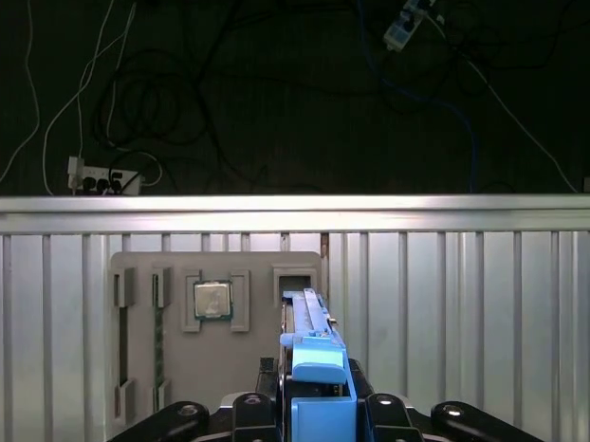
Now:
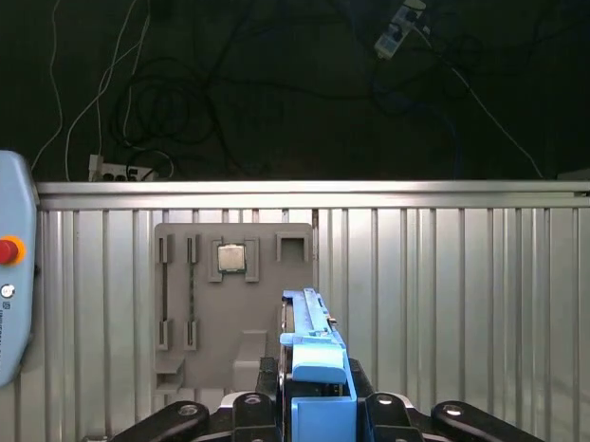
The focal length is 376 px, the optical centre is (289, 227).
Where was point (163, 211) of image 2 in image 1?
[123, 235]
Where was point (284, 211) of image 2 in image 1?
[283, 235]
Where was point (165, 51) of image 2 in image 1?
[153, 43]
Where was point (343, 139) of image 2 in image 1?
[349, 140]
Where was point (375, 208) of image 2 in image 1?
[403, 231]
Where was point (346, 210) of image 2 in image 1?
[365, 234]
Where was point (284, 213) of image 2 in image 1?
[283, 239]
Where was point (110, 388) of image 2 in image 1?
out of view
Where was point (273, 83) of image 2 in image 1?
[272, 78]
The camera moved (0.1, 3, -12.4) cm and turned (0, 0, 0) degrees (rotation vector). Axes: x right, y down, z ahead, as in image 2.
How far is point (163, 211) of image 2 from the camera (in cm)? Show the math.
Match in image 1: (123, 235)
Lens distortion: small
Corrected for the turn = (123, 235) rotated by (0, 0, 0) degrees = (123, 235)
Disparity in x = 123 - 163 = -40 px
Pixels from centre = 123 - 289 = -166 px
Depth = (focal length * move right - pixels from centre * move ahead) / disparity = (376 * 0.1 - (-166) * (-12.4)) / (-40) = (37.6 - 2058.4) / (-40) = -2020.8 / (-40) = 50.5 cm
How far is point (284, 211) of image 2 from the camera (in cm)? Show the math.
Match in image 1: (283, 235)
Lens distortion: small
Corrected for the turn = (283, 235) rotated by (0, 0, 0) degrees = (283, 235)
Disparity in y = 235 - 211 = 24 px
Pixels from centre = 235 - 227 = 8 px
Depth = (focal length * move down - pixels from centre * move ahead) / disparity = (376 * 3 - 8 * (-12.4)) / 24 = (1128 - (-99.2)) / 24 = 1227.2 / 24 = 51.1 cm
